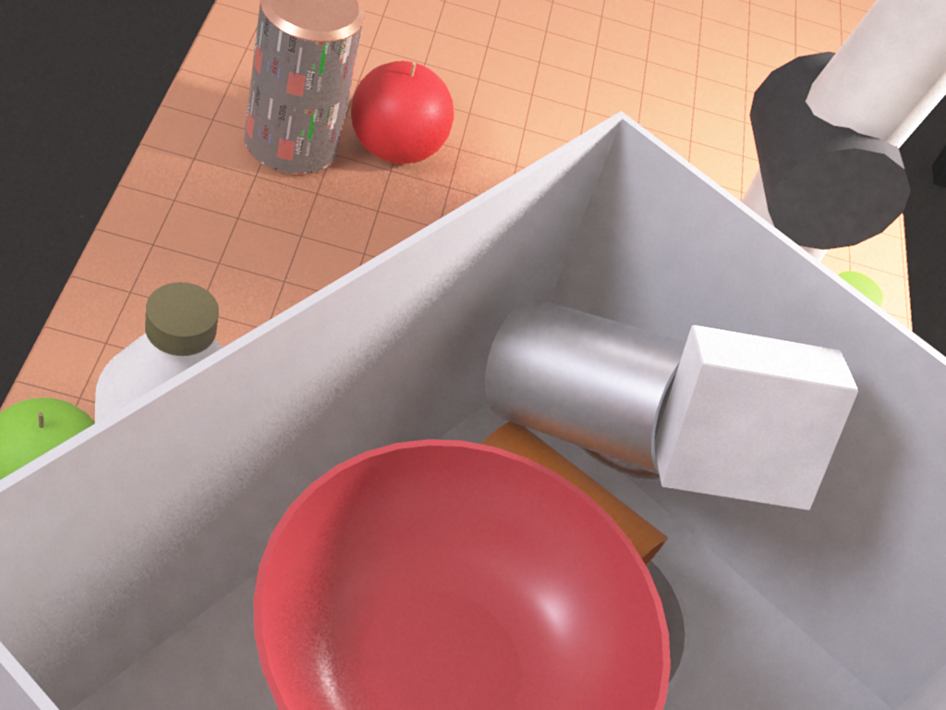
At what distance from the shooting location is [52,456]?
1.541ft

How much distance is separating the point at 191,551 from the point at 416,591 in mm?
120

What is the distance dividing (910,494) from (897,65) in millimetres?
242

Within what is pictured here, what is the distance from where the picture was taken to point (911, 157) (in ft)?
8.475

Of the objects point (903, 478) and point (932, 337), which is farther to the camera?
point (932, 337)

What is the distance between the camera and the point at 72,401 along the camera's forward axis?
0.749 metres

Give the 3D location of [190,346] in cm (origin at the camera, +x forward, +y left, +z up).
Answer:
(54.9, 11.8, 0.4)

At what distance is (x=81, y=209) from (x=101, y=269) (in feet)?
4.163

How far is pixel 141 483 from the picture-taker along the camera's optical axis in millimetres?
532

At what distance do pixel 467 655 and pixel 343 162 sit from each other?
0.463 meters

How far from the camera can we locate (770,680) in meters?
0.731

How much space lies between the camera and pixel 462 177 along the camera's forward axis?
94.2 cm

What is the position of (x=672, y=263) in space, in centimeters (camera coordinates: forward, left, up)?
(69.0, -10.4, 4.8)

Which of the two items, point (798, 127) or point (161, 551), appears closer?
point (161, 551)

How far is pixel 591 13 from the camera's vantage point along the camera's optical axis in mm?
1107

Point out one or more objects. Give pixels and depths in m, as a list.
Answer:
- mug (584, 382): 0.635 m

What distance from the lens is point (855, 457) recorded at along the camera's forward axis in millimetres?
667

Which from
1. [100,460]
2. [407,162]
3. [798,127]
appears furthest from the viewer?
[407,162]
